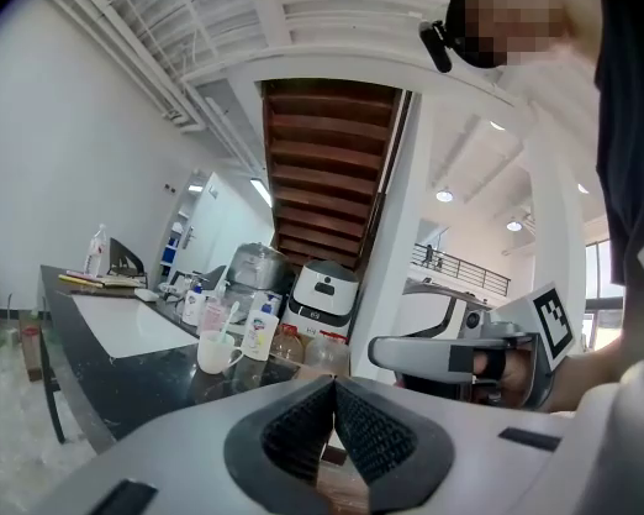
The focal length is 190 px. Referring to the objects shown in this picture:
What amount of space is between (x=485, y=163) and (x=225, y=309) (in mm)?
6928

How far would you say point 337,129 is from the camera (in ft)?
5.225

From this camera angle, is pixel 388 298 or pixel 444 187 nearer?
pixel 388 298

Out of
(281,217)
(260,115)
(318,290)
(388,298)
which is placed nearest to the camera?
(388,298)

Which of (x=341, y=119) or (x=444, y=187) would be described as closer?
(x=341, y=119)

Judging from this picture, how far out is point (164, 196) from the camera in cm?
208.3

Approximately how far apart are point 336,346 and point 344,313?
0.423 m

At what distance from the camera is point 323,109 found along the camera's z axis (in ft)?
5.081

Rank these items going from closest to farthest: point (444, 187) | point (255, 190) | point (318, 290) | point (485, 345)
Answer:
point (485, 345) < point (318, 290) < point (255, 190) < point (444, 187)

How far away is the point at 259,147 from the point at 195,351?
299.2cm

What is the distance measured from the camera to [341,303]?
1.483 meters

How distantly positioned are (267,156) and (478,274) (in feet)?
24.807

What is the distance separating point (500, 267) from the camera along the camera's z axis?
5.468 m

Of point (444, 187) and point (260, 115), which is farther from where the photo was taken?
point (444, 187)

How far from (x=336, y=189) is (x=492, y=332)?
2.037 m

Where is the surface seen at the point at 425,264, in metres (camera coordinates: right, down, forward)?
(3.697, 0.202, 6.161)

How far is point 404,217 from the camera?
83.5cm

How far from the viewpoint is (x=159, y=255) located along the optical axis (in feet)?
7.134

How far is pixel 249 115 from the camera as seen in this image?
1755 millimetres

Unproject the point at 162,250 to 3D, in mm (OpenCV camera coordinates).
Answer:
(-2250, -165, 2201)

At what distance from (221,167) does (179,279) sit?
241.1 centimetres

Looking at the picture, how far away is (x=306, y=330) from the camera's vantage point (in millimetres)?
1425

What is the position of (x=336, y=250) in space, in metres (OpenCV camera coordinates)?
(0.199, -0.107, 2.626)
